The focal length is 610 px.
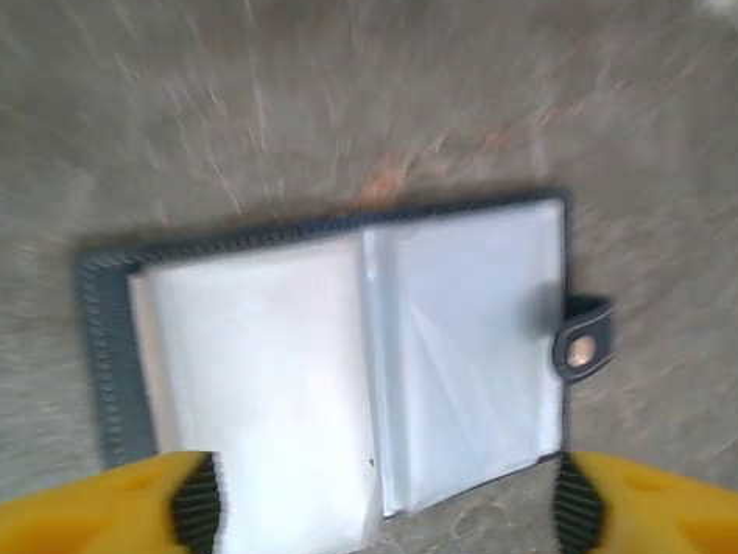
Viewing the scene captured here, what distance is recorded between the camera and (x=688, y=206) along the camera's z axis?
0.814 feet

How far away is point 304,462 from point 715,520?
12.9 cm

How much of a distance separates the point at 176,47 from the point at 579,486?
13.5 cm

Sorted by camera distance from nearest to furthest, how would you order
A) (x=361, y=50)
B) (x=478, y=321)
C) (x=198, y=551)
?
(x=198, y=551), (x=361, y=50), (x=478, y=321)

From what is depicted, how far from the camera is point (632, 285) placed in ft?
0.80

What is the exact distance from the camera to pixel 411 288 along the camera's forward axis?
0.614 feet

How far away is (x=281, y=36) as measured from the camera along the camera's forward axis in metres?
0.16

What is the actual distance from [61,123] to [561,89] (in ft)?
0.51

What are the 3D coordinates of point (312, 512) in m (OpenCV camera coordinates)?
(-0.017, 0.071, 0.187)

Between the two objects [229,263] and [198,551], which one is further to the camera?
[229,263]

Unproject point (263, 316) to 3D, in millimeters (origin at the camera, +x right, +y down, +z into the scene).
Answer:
(-29, 11, 168)

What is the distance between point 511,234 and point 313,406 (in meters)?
0.08

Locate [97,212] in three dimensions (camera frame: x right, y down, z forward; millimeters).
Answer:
(-68, -16, 153)

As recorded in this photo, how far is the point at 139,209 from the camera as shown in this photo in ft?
0.52

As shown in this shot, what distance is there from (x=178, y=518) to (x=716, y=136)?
0.25 metres

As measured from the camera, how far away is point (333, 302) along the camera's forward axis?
17.7cm

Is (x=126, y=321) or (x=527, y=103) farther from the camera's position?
(x=527, y=103)

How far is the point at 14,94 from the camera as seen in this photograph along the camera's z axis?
0.14 m

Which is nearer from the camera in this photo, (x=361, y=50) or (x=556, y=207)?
(x=361, y=50)

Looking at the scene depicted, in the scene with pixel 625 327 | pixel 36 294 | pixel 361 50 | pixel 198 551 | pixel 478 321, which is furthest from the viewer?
pixel 625 327

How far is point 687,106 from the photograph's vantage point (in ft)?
0.78

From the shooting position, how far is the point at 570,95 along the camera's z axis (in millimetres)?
210

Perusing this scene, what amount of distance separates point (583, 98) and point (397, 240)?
0.09 meters
